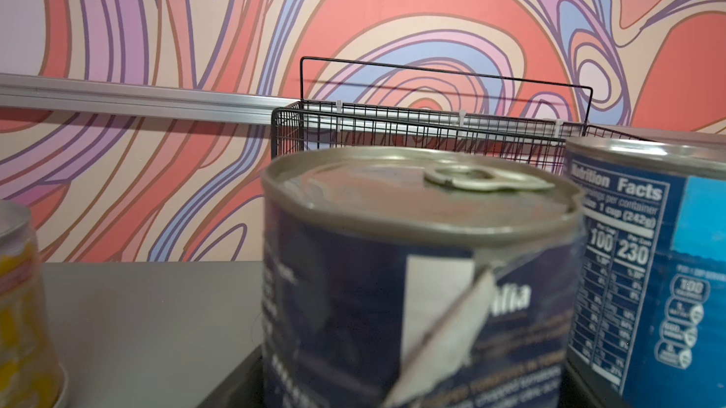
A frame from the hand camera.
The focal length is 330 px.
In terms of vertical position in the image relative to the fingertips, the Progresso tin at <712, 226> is further up.
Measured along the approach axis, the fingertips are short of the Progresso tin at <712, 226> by 18 mm.
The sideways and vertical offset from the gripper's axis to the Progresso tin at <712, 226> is 90 mm right and 31 mm up.
